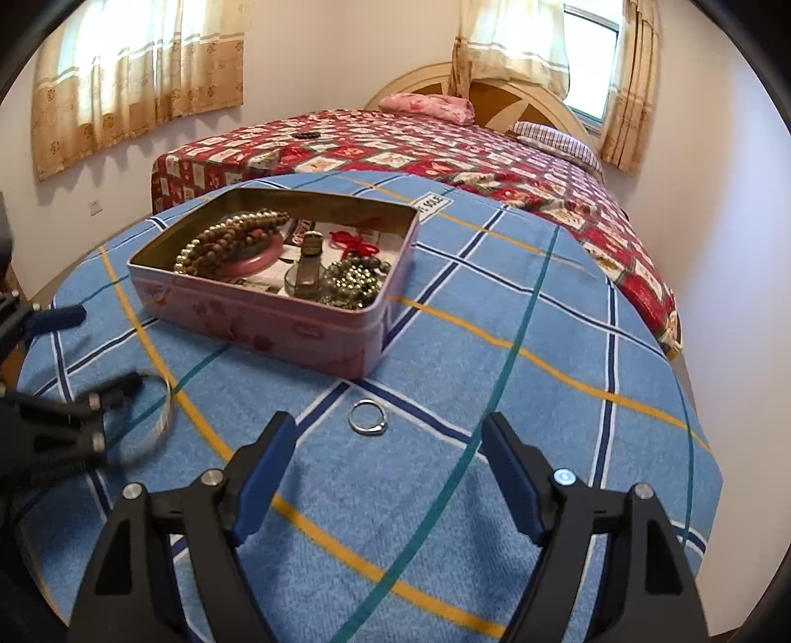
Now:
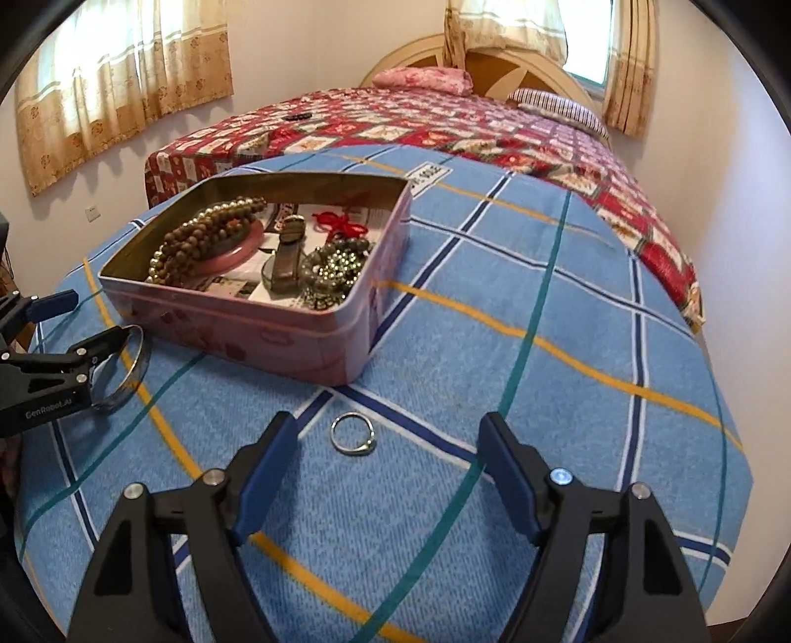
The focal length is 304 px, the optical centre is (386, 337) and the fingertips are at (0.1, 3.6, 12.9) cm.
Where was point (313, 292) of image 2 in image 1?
[332, 299]
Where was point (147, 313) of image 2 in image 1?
[175, 303]
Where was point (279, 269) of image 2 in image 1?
[301, 278]
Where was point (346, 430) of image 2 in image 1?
[362, 414]
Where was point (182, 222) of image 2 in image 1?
[209, 225]
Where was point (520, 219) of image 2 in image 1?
[512, 249]
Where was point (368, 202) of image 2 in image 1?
[379, 226]
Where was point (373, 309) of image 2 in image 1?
[386, 317]
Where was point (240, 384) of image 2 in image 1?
[265, 372]
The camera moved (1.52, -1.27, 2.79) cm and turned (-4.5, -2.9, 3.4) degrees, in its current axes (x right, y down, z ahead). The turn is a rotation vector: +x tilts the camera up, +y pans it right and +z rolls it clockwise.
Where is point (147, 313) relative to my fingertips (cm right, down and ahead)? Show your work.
Same point in image 1: (175, 303)
Lens distortion: too large to triangulate
Depth by eye ≈ 14.5 cm
Right of the camera ≈ -14.8 cm
Down from the camera ≈ -1.5 cm
Offset = (right, down, depth) - fingertips = (-14.8, -1.5, 14.5) - (0.1, 3.6, 12.9) = (-14.9, -5.1, 1.6) cm
Between the fingers? no
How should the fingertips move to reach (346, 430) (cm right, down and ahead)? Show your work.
Same point in image 1: (362, 414)
Lens distortion: small
With the camera's turn undone = (362, 414) rotated by (4.5, 2.9, -3.4) degrees = (382, 390)
Parallax in y = 390 - 430 = -40 px
Pixels from centre = 390 - 337 = 53 px
Depth = (focal length * move down - pixels from centre * move ahead) / parallax = (304 * (-1.27) - 53 * 2.79) / (-40) = (-386.08 - 147.87) / (-40) = -533.95 / (-40) = 13.3 cm
Right of the camera = (x - centre x) * depth / focal length = (346 - 386) * 13.3 / 304 = -1.8 cm
Down from the camera = (y - centre y) * depth / focal length = (430 - 337) * 13.3 / 304 = 4.1 cm
Offset = (right, down, depth) - fingertips = (-1.8, 4.1, 13.3) - (0.1, 3.6, 12.9) = (-1.9, 0.5, 0.4) cm
Between the fingers? yes
